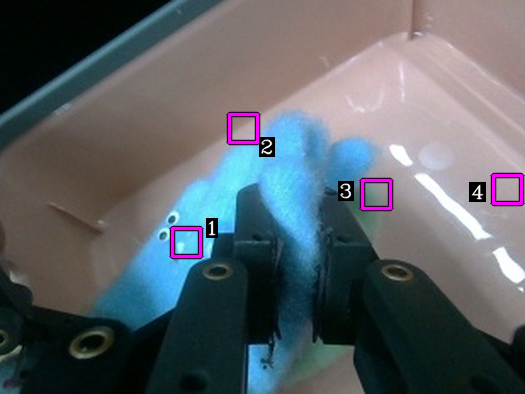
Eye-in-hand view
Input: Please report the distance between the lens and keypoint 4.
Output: 0.171 meters.
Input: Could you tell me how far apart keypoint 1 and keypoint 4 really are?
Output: 0.145 meters.
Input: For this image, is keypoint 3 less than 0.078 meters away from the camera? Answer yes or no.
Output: No.
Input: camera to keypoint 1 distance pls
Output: 0.131 meters.
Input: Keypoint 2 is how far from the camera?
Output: 0.231 meters.
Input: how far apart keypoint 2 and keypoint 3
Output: 0.091 meters.
